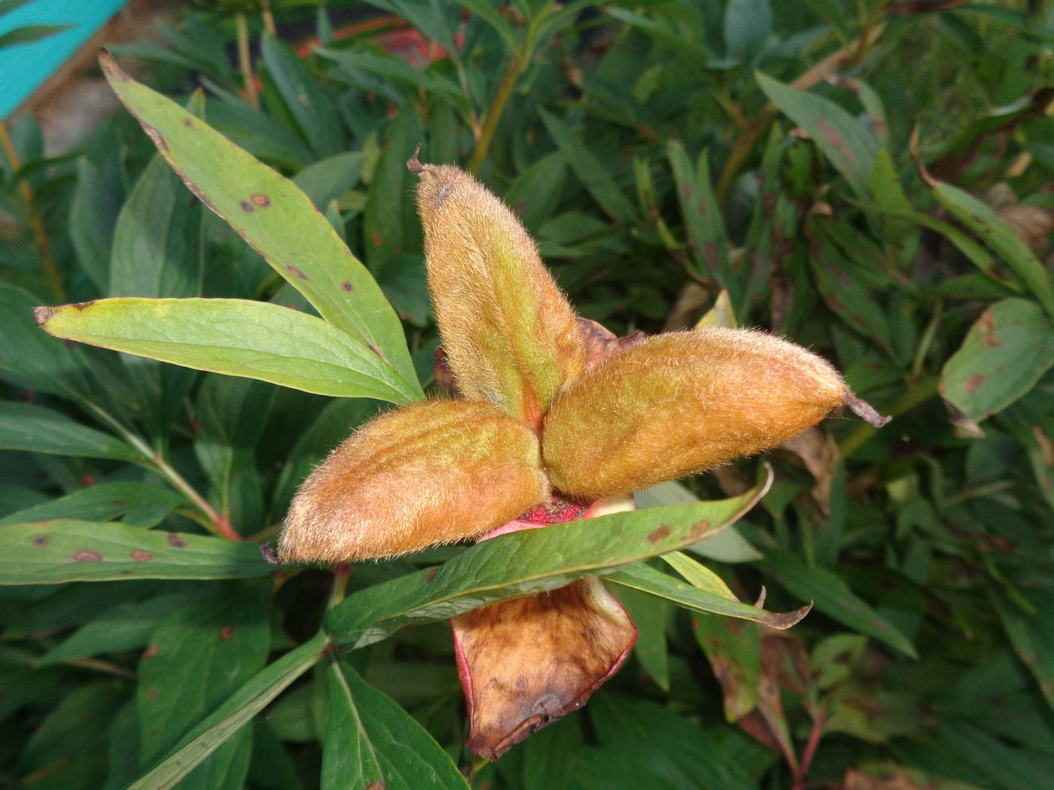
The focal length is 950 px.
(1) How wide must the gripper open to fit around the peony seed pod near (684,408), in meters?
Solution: about 0.017 m
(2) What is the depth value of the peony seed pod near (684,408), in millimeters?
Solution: about 113 mm
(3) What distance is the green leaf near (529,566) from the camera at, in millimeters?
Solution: about 103 mm
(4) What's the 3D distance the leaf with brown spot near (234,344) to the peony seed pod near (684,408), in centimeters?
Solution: about 5.7 cm
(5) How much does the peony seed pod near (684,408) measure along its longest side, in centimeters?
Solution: about 3.6 cm
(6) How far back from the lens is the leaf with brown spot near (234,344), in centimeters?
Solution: about 12.0 cm
